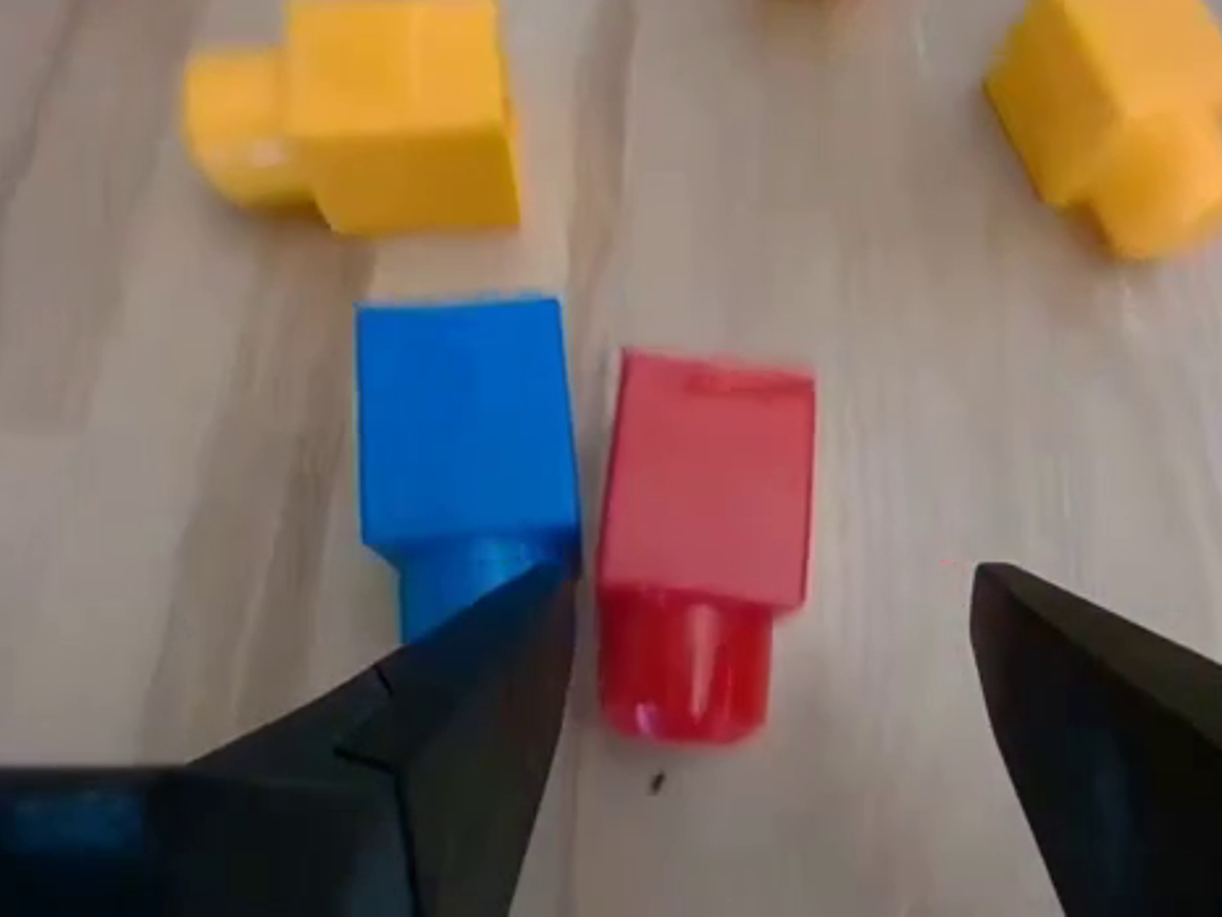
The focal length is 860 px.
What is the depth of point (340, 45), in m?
0.148
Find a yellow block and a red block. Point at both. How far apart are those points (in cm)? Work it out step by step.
Yellow block: pixel (377, 98), depth ≈ 14.5 cm
Red block: pixel (702, 560), depth ≈ 11.4 cm
Gap in the image plane ≈ 9.3 cm
Depth gap = 14.5 − 11.4 = 3.1 cm
Distance = √(gap in the image plane² + depth gap²) = √(9.3² + 3.1²) = 9.8 cm
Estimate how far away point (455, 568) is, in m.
0.122
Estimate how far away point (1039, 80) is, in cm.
18.0
